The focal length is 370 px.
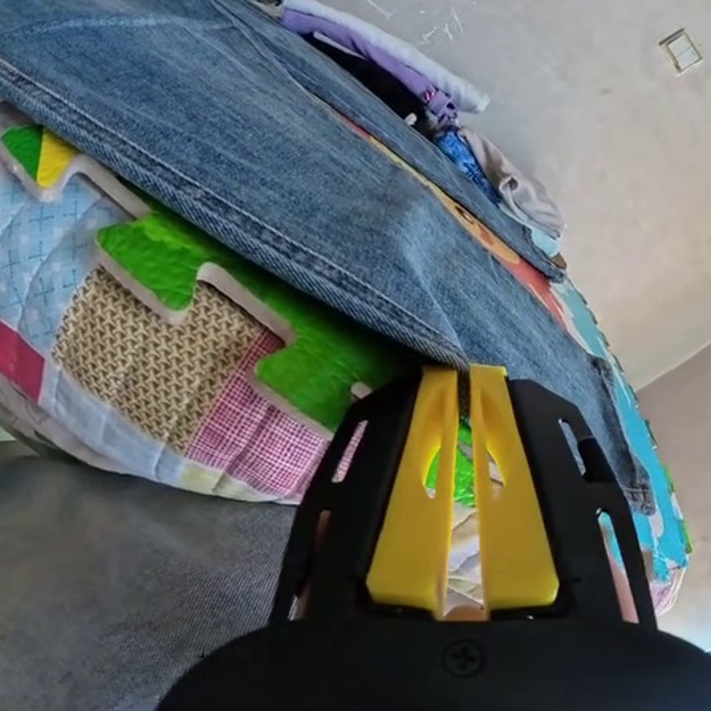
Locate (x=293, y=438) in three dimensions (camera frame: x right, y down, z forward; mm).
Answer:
(-34, 43, 197)

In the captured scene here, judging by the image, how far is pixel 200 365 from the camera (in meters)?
0.18

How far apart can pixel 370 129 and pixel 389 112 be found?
0.25 metres

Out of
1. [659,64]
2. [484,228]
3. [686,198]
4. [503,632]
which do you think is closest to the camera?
[503,632]

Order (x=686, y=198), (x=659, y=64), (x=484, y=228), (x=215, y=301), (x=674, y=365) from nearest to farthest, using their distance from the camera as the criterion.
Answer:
(x=215, y=301)
(x=484, y=228)
(x=659, y=64)
(x=686, y=198)
(x=674, y=365)

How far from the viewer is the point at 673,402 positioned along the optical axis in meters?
1.31

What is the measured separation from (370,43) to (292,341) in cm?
81.8

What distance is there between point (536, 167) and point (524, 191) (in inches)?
16.88

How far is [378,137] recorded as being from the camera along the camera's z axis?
0.46 m

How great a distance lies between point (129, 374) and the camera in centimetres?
18.3

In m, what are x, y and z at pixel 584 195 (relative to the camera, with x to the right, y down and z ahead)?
(0.745, -0.569, 1.040)

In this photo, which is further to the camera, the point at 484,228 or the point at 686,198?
the point at 686,198

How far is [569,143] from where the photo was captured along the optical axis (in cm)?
95.5

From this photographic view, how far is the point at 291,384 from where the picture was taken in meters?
0.18

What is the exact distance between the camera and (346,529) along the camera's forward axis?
0.07 m

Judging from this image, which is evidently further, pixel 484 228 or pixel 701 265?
pixel 701 265

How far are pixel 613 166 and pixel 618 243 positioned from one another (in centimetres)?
29.7

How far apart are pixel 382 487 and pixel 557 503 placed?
1.46 inches

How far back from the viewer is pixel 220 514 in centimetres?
21.6

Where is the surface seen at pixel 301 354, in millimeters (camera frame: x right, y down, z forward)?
(-26, 0, 183)

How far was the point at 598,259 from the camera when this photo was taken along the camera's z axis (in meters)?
1.16

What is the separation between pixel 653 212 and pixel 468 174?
826 mm

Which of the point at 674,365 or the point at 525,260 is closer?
the point at 525,260
